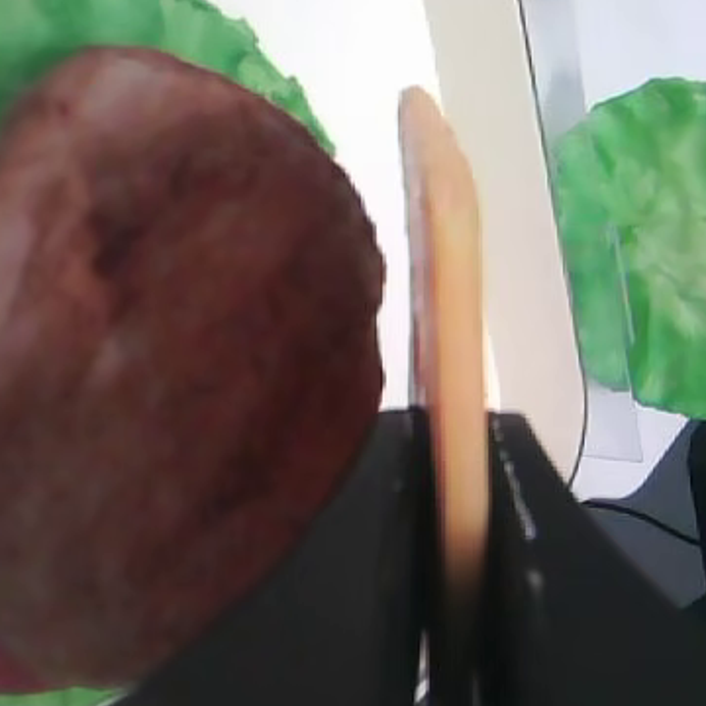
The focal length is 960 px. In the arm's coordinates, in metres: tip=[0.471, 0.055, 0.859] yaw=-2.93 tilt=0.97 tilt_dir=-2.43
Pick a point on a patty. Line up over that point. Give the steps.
Patty: pixel (106, 369)
Going straight down, the gripper lands at: (239, 422)
Offset right in the image ≈ -0.024 m
Offset up in the image ≈ 0.011 m
Image right, in the arm's axes = (cos(yaw), sin(yaw)) = (cos(-2.93), sin(-2.93)) = (-0.978, -0.210)
Image up, in the arm's axes = (-sin(yaw), cos(yaw)) = (0.210, -0.978)
Move = offset right × image right + offset up × image up = -0.024 × (-0.978, -0.210) + 0.011 × (0.210, -0.978) = (0.026, -0.006) m
Goal = tip + move = (0.471, 0.055) + (0.026, -0.006) = (0.497, 0.049) m
Length of the move = √(0.026² + (-0.006)²) = 0.027 m
Lined up before the move (within 0.02 m)? 0.027 ≥ 0.02, so no
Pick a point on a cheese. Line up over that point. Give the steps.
Cheese: pixel (446, 253)
Going straight down, the gripper lands at: (239, 422)
Offset right in the image ≈ -0.022 m, ignoring height (the point only appears right of the landing spot because of the viewpoint)
Offset up in the image ≈ 0.025 m
Image right, in the arm's axes = (cos(yaw), sin(yaw)) = (cos(-2.93), sin(-2.93)) = (-0.978, -0.210)
Image up, in the arm's axes = (-sin(yaw), cos(yaw)) = (0.210, -0.978)
Move = offset right × image right + offset up × image up = -0.022 × (-0.978, -0.210) + 0.025 × (0.210, -0.978) = (0.027, -0.020) m
Goal = tip + move = (0.471, 0.055) + (0.027, -0.020) = (0.498, 0.035) m
Length of the move = √(0.027² + (-0.020)²) = 0.034 m
Lined up before the move (within 0.02 m)? 0.034 ≥ 0.02, so no
